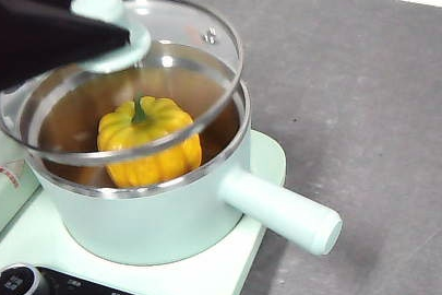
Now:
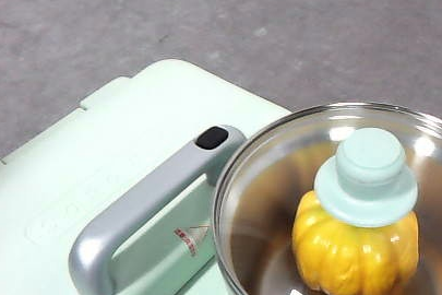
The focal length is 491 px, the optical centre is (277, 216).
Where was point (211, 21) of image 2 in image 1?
hidden
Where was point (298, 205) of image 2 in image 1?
[99, 126]
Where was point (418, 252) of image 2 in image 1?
[200, 144]
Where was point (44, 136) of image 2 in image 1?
out of view
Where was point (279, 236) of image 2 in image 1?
hidden
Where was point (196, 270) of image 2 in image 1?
[25, 200]
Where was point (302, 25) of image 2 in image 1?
hidden
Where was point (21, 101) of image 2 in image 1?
out of view
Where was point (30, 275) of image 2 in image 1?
out of view
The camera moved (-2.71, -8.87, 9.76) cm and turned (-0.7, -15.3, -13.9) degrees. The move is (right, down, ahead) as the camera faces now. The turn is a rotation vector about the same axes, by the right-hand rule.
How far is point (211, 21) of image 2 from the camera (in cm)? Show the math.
Match in image 1: hidden, so can't triangulate
Depth ~ 64.0 cm
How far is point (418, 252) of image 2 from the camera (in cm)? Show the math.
Match in image 1: (200, 144)
Lens distortion: small
Corrected for the turn = (200, 144) rotated by (0.7, 15.3, 13.9) degrees = (351, 137)
Disparity in y = 137 - 252 = -115 px
Pixels from centre = 137 - 216 = -79 px
Depth = (focal length * move down - pixels from centre * move ahead) / disparity = (491 * (-8.87) - (-79) * 9.76) / (-115) = (-4355.17 - (-771.04)) / (-115) = -3584.13 / (-115) = 31.2 cm
